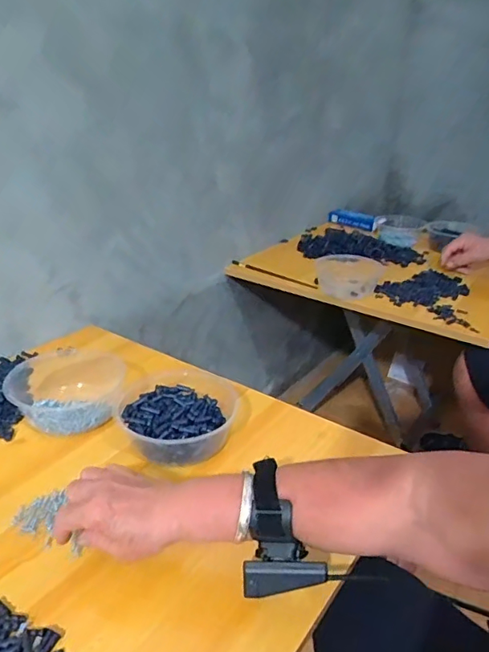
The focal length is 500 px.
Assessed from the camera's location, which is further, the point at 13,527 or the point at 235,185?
the point at 235,185

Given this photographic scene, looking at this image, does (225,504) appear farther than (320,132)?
No

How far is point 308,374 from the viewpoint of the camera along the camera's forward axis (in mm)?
1238

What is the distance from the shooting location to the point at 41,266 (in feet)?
2.454

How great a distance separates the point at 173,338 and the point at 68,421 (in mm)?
400

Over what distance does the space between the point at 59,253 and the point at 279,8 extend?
2.322 feet

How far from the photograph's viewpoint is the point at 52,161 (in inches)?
28.20

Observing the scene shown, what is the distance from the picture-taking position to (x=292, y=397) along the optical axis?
121.6 centimetres

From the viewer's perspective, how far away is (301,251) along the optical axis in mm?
1138

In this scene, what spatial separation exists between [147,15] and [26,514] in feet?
2.160

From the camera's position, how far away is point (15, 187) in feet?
2.253

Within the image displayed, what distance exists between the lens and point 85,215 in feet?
2.549

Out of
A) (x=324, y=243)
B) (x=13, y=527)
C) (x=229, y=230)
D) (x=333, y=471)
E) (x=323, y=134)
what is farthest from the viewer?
(x=323, y=134)

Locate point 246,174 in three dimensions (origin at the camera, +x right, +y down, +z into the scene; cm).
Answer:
(0.5, -34.0, 117.5)

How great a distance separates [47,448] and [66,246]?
12.72 inches

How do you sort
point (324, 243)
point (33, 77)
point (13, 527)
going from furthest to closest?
point (324, 243) > point (33, 77) > point (13, 527)

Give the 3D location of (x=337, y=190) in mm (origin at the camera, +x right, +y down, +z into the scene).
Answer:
(266, -380, 1454)

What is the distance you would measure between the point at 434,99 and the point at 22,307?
113.1 cm

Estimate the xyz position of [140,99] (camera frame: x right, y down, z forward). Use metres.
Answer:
(-0.152, -0.331, 0.783)

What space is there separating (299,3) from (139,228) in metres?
0.579

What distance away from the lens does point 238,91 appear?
3.183 feet

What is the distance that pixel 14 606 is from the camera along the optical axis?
40.1cm
